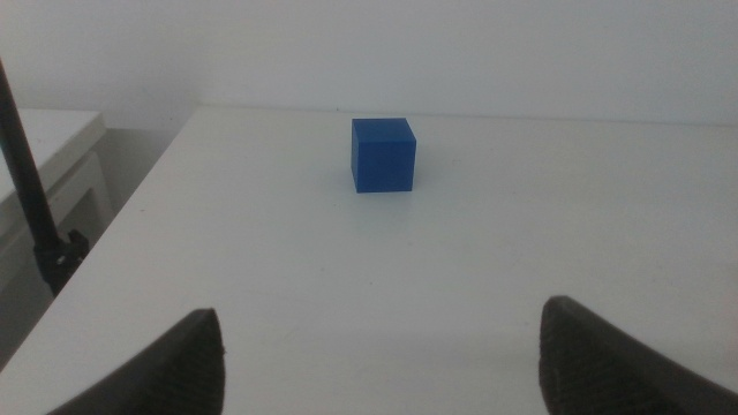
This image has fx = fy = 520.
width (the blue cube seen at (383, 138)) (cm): 5.4
